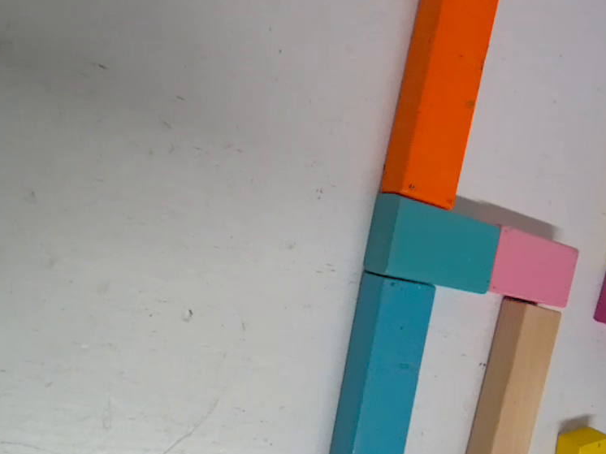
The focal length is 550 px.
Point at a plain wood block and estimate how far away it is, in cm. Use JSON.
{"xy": [529, 326], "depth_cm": 26.0}
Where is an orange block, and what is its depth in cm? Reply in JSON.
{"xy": [459, 1], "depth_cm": 20.8}
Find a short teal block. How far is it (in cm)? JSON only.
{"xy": [437, 248], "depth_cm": 22.2}
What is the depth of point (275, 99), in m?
0.190
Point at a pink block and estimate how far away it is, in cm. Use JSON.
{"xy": [534, 265], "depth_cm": 25.5}
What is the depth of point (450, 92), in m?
0.213
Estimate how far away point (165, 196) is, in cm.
17.7
